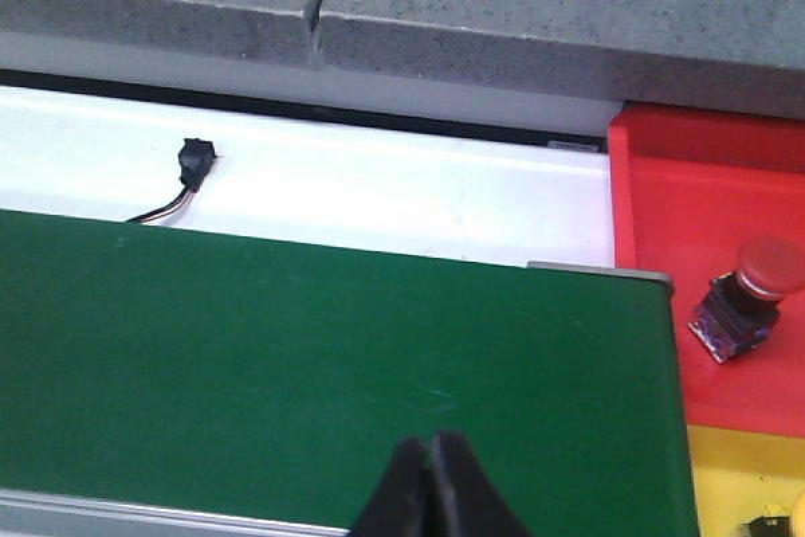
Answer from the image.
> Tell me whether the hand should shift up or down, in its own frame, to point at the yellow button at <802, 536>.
down
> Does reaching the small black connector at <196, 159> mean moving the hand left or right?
left
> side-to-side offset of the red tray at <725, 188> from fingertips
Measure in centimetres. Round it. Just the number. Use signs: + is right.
22
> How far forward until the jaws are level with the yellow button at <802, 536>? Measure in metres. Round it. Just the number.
0.12
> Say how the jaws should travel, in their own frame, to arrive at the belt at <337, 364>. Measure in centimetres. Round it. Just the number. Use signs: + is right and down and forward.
[-4, 6, 18]
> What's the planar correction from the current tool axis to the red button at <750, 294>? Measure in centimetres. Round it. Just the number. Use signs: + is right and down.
[17, 5]
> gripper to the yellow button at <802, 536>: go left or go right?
right
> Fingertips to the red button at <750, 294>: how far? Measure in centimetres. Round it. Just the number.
29
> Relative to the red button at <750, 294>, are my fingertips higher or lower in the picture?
lower
